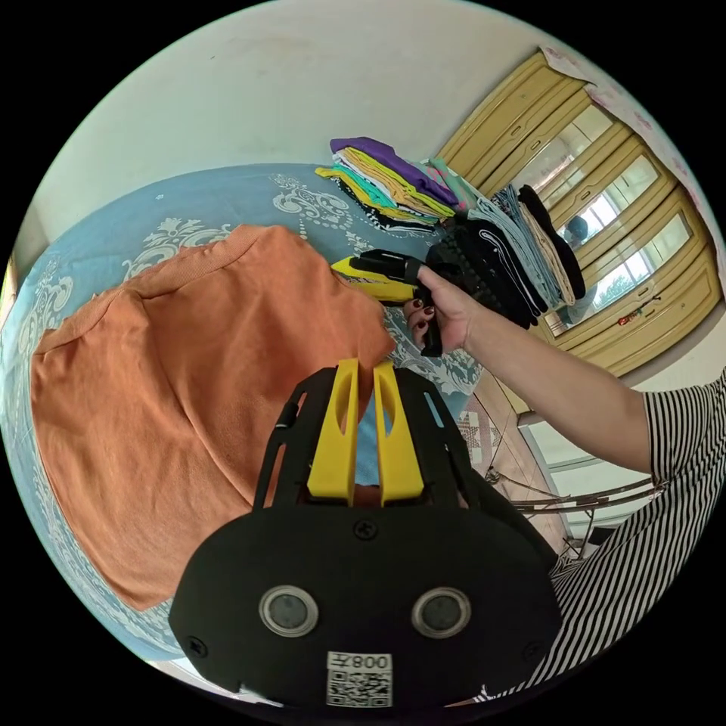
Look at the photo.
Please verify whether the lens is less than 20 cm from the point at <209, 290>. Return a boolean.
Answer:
false
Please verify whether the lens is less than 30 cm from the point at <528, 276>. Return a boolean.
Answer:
false
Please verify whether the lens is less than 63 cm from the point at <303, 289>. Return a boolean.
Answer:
true
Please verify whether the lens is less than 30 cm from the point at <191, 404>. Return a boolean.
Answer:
true
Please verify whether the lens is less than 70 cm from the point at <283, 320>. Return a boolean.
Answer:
true
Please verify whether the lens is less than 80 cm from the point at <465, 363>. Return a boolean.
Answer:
true
